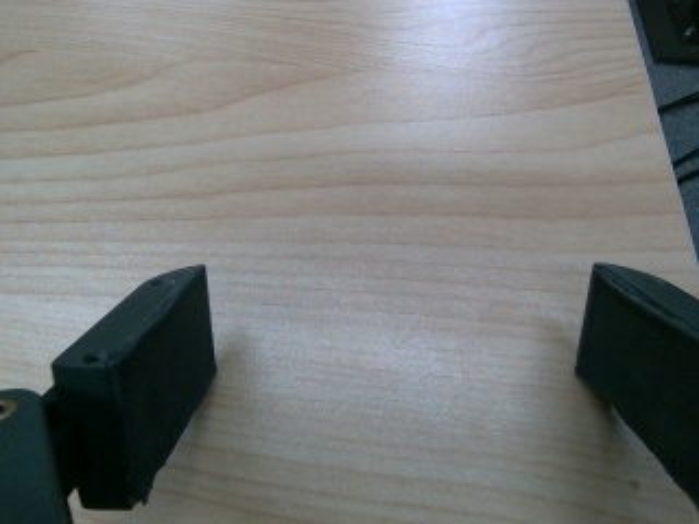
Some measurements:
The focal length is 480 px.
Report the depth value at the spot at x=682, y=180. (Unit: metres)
0.967 metres
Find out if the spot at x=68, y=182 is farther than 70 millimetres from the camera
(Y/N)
Y
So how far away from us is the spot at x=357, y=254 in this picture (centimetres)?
11.7 centimetres
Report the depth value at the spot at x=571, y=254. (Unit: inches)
4.5 inches
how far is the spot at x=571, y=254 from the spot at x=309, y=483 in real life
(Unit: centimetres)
8.0 centimetres
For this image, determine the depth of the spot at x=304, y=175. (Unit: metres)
0.129 metres
